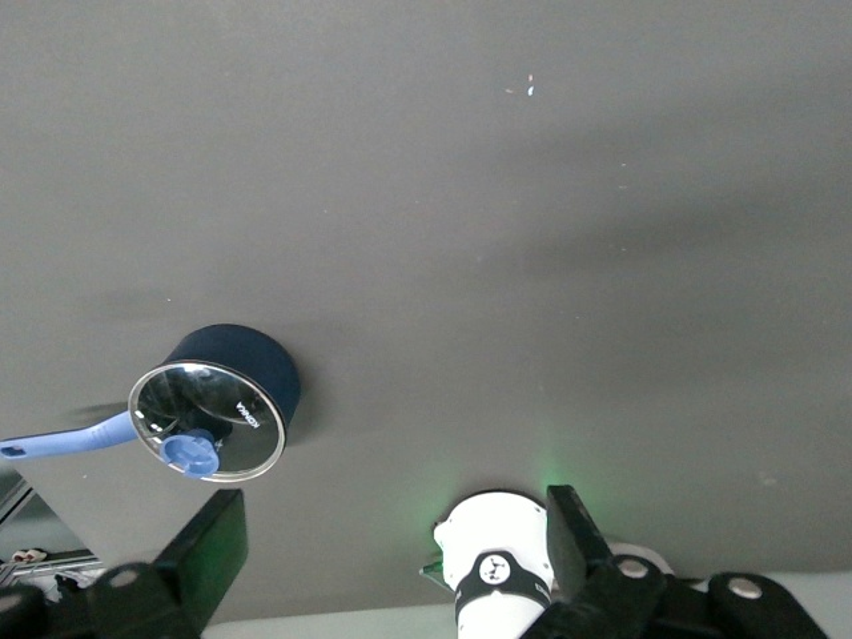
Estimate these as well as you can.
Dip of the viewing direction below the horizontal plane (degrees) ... 59
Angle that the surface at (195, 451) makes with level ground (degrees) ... 9
